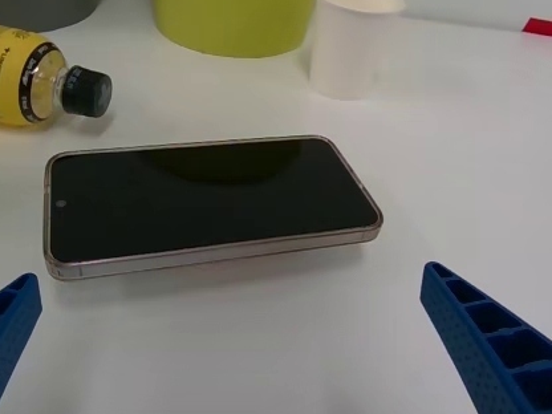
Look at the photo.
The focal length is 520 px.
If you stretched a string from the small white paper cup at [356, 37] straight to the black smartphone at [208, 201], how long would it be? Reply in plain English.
The distance is about 207 millimeters.

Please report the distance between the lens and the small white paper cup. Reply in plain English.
400 millimeters, roughly.

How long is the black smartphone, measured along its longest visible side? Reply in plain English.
It's 163 millimeters long.

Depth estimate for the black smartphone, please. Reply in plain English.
About 258 millimeters.

